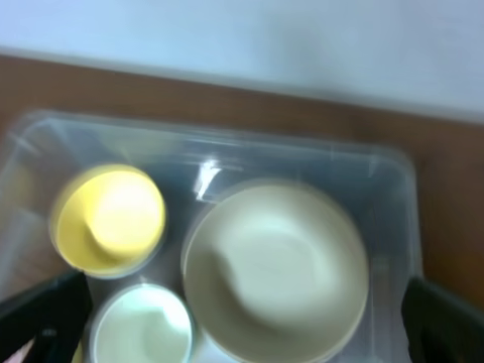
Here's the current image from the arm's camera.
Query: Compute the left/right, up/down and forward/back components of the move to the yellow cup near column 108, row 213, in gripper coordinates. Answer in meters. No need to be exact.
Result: 0.16 m to the left, 0.12 m down, 0.26 m forward
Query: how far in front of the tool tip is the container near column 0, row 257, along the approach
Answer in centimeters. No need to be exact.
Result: Roughly 17 cm
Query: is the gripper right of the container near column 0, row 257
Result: Yes
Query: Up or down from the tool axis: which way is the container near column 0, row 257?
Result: Down
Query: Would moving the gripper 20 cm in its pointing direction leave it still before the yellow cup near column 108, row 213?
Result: Yes
